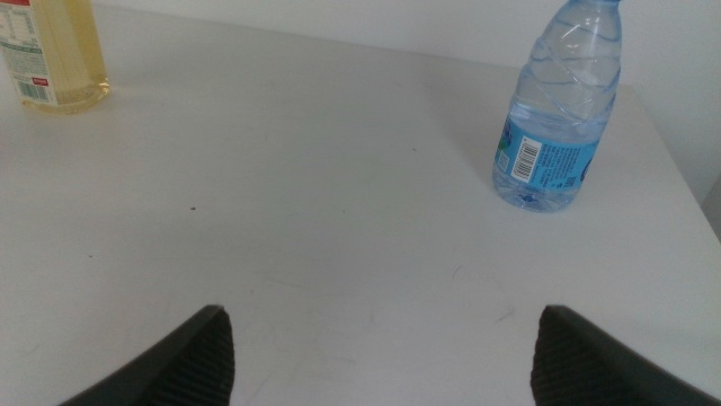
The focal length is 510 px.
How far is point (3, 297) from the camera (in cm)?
27.9
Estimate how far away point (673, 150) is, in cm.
61.3
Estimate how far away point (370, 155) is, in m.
0.42
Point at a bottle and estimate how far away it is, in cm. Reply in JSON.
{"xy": [564, 96], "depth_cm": 32.4}
